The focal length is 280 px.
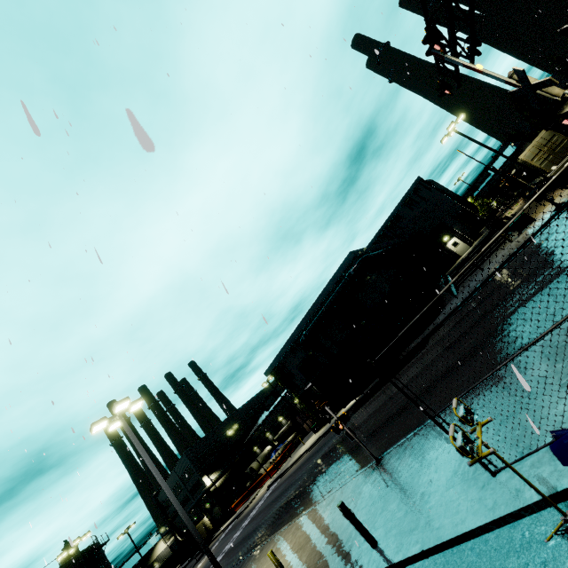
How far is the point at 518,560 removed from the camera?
163 inches

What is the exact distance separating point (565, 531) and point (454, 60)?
10.8 meters

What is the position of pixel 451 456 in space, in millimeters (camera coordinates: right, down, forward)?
(4317, 4454, 7328)

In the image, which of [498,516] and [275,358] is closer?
[498,516]

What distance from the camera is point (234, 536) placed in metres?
31.8

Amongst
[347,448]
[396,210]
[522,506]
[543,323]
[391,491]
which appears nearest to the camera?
[522,506]

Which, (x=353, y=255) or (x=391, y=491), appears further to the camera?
(x=353, y=255)

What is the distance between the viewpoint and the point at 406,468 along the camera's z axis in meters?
8.91

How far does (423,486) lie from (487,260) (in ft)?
90.1

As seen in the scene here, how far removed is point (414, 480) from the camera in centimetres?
794

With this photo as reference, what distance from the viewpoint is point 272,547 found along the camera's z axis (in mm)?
14750

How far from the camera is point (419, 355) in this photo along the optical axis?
22.1m

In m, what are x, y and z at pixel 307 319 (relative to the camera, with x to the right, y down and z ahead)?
(2.91, 4.45, 35.19)

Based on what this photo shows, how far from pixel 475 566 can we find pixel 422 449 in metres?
4.58

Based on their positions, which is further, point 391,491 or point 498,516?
point 391,491

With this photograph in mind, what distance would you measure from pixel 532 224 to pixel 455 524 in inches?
1005

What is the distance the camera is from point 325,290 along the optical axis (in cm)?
3309

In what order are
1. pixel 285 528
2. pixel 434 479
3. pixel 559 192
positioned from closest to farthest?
pixel 434 479 → pixel 285 528 → pixel 559 192

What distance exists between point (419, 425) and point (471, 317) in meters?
10.1

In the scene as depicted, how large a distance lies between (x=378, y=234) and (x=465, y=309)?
39.3m

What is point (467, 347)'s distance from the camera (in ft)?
45.5

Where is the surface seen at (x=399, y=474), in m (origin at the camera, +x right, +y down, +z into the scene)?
(3.66, 6.02, 8.98)

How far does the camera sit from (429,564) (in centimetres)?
547
